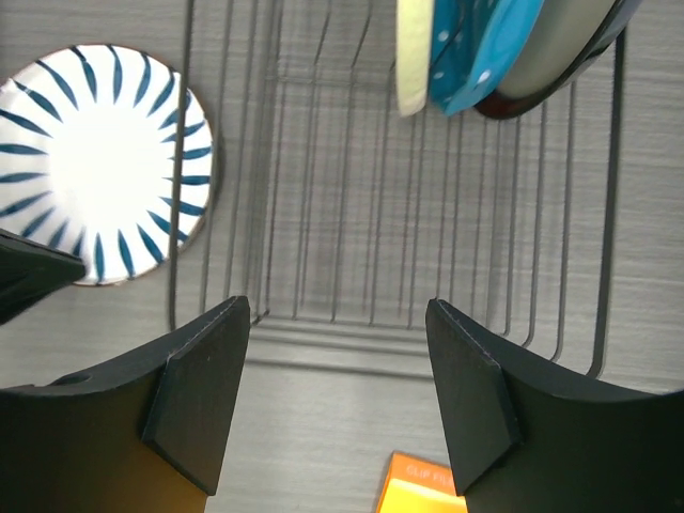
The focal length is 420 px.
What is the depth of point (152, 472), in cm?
7.7
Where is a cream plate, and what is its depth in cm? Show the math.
Position in the image: (416, 52)
Edges: (395, 58), (429, 58)
Span in pixels = 429 − 395 = 34 px
True span ≈ 1.8 cm
Distance from the camera = focal length × true span / span in pixels = 420 × 1.8 / 34 = 22.2 cm
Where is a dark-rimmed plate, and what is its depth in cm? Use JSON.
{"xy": [557, 48], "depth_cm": 22.5}
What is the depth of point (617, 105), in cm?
35.1
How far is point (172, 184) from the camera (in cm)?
34.7
